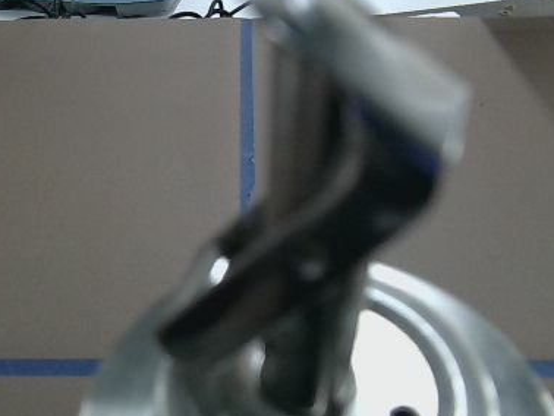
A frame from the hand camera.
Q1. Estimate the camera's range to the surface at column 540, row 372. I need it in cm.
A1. ~32.2 cm

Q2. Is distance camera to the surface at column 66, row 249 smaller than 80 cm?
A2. yes

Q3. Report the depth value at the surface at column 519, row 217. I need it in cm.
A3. ~41.3 cm

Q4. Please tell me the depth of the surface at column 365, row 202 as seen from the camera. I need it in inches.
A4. ~4.5 in

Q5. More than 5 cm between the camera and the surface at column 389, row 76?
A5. yes

